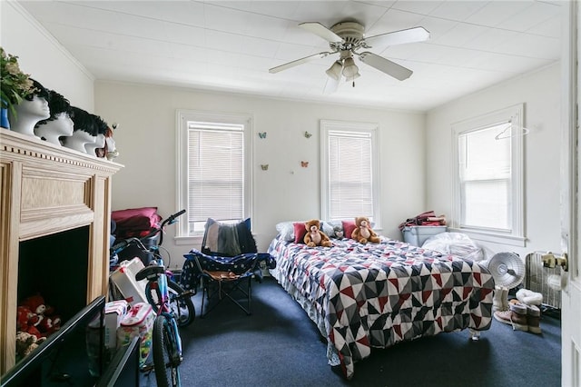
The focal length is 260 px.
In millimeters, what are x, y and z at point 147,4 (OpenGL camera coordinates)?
(-1045, 1383, -1926)

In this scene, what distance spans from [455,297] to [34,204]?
8.77 ft

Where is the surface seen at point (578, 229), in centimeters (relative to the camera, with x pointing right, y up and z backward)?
(82, -10, -75)

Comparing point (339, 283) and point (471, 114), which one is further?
point (471, 114)

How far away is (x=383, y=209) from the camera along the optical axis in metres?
4.40

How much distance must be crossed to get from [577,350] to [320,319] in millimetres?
1555

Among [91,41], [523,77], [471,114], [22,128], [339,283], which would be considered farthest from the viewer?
[471,114]

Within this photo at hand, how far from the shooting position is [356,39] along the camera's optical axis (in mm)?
2180

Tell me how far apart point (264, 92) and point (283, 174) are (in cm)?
119

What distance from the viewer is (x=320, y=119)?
412 centimetres

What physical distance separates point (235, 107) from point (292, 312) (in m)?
2.78

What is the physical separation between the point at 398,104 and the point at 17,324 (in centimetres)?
465

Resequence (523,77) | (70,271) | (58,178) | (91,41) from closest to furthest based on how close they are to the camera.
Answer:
1. (58,178)
2. (70,271)
3. (91,41)
4. (523,77)

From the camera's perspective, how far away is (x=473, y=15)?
2.11 meters

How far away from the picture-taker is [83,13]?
202cm

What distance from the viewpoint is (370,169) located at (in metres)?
4.39

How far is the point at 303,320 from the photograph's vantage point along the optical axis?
2600 millimetres

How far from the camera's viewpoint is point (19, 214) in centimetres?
88

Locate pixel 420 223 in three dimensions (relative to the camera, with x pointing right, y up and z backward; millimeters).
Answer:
(2083, -486, -4215)

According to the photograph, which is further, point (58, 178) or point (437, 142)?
point (437, 142)

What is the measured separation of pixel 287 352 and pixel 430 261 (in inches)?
55.6

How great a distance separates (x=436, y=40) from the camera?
2.45 meters
